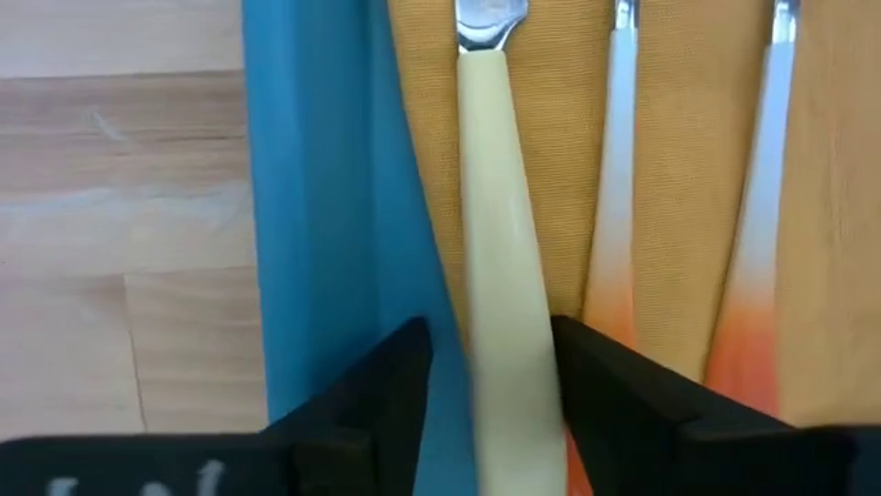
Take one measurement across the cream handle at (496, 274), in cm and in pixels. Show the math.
Physical span ≈ 1.5 cm
Edge pixels: (466, 277), (542, 272)
Span in the image = √((542 − 466)² + (277 − 272)²) = 76 px
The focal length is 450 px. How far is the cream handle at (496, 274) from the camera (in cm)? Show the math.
Depth = focal length × physical span ÷ span in the image = 450 × 1.5 ÷ 76 = 8.9 cm
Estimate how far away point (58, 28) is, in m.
0.097
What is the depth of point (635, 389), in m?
0.068
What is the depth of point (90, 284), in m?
0.105
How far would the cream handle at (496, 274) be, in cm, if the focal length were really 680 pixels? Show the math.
Depth = focal length × physical span ÷ span in the image = 680 × 1.5 ÷ 76 = 13.4 cm
